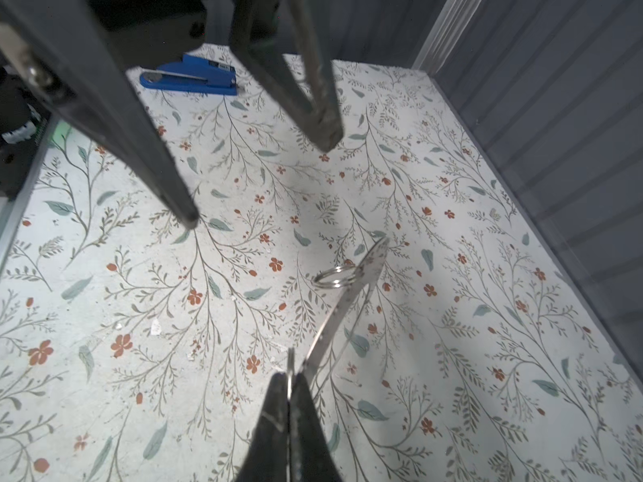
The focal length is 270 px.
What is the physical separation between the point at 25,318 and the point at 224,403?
196mm

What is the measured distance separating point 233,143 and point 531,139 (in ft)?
1.71

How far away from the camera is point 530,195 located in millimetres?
532

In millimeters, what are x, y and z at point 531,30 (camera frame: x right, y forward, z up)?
(364, 515, 346)

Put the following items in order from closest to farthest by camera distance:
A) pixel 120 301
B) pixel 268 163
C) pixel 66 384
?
pixel 66 384 → pixel 120 301 → pixel 268 163

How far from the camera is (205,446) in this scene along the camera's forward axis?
0.721 ft

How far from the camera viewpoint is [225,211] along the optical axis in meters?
0.33

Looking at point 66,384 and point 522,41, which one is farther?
point 522,41

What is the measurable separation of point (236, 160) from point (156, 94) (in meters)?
0.18

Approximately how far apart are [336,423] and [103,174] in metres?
0.37

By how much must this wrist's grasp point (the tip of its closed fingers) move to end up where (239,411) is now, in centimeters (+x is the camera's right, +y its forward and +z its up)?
(-6.2, 14.4, -9.5)

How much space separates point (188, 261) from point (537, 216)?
1.887ft

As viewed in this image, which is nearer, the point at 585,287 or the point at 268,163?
the point at 268,163

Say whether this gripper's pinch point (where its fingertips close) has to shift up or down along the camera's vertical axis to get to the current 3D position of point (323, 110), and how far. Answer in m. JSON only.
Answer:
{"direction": "up", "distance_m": 0.093}

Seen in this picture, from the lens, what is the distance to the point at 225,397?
24.0cm

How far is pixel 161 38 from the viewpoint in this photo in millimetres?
104

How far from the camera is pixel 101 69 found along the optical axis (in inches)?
2.20

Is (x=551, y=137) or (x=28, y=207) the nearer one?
(x=28, y=207)

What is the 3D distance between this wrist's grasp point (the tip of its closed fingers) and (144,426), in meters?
0.20

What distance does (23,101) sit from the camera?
0.28m

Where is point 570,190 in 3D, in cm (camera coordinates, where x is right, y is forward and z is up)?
(39.0, 48.0, 7.6)

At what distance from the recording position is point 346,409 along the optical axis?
0.27m

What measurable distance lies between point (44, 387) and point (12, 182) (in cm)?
21.8

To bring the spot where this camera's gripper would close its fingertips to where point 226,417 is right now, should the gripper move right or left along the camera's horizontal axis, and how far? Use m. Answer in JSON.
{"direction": "left", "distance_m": 0.073}

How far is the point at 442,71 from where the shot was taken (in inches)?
27.13

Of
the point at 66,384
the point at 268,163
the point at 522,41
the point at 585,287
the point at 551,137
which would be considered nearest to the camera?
the point at 66,384

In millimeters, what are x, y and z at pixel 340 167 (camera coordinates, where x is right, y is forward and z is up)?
(26, 432, 109)
